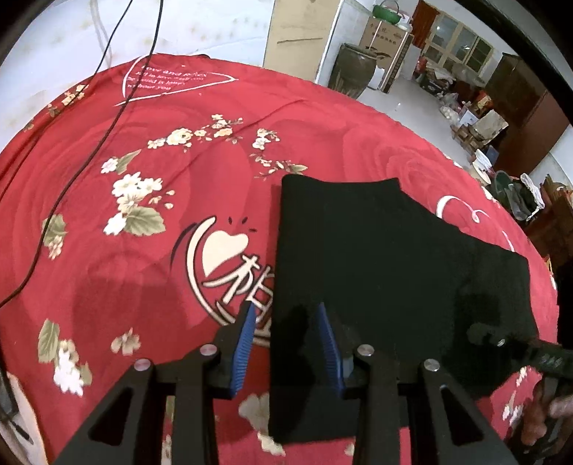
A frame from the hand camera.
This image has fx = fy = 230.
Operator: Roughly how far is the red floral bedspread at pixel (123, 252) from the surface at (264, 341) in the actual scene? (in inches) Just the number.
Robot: 4.9
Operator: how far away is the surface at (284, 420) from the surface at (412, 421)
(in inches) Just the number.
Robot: 3.1
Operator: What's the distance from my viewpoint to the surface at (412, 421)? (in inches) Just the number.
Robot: 2.0
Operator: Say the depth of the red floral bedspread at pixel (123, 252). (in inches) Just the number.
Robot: 5.5
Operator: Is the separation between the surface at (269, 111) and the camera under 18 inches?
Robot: yes
